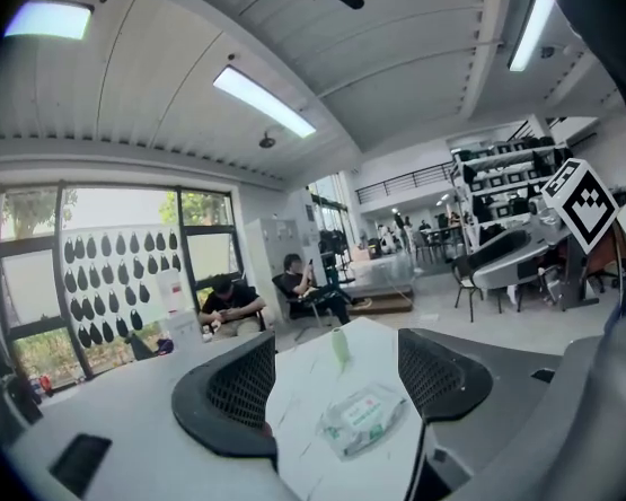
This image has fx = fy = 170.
Q1. camera to point (227, 213) distance pls
A1. 9.8 ft

Q2. Estimate, in the real 3D scene, the distance from point (334, 111) to point (340, 228).
A2. 11.0 ft

Q3. Find the distance between point (334, 111) and the camera.
A3. 5.9 ft

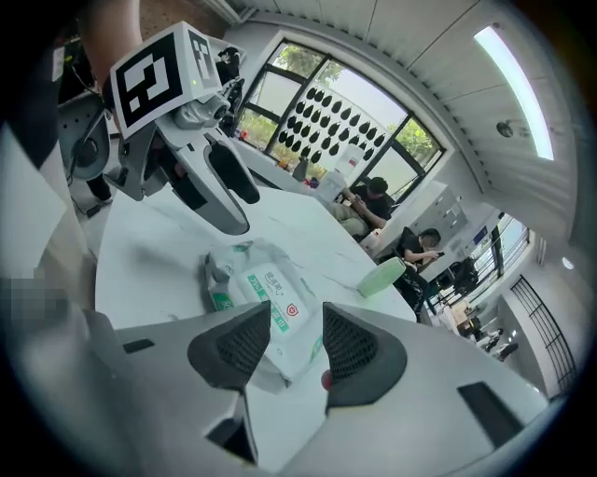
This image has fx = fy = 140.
Q4. camera to point (306, 151) distance pls
A4. 7.6 ft

Q5. Estimate, in the real 3D scene, the distance from point (189, 263) to point (412, 276).
A5. 6.3 ft

Q6. Find the distance between point (189, 263) and the camera.
A6. 0.5 ft

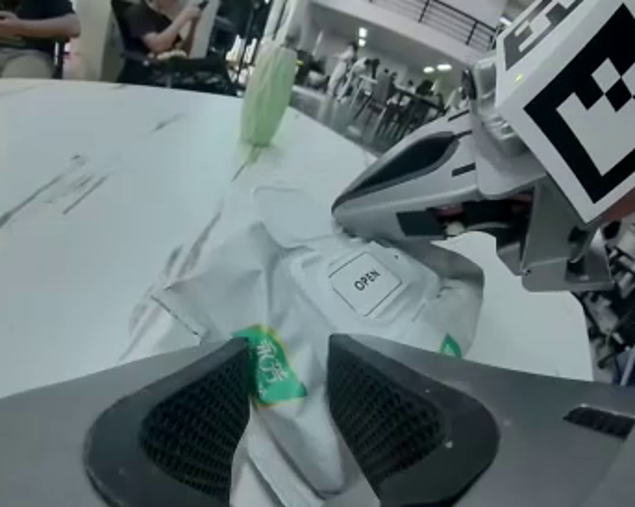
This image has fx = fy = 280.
Q7. camera to point (384, 78) distance pls
A7. 10.5 ft

Q8. Estimate, in the real 3D scene, the distance from point (384, 78) to point (500, 210).
A8. 12.8 ft

Q9. Find the distance between point (178, 191) and the camera.
A9. 0.7 ft

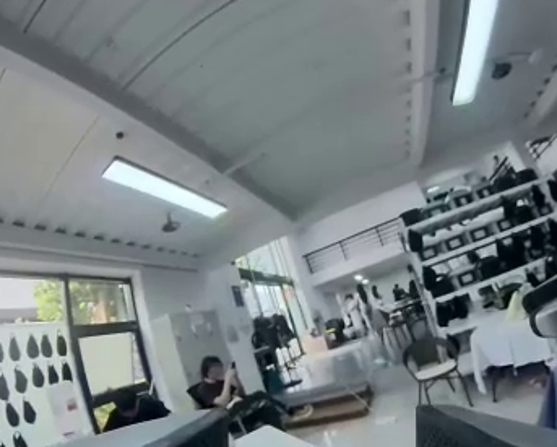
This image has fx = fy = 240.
Q10. camera to point (372, 233) distance pls
A10. 17.3 ft

Q11. Estimate, in the real 3D scene, the distance from point (187, 112) to point (372, 233).
A11. 14.8 ft

Q12. Find the distance between point (244, 288) and the camera.
A12. 15.8 ft

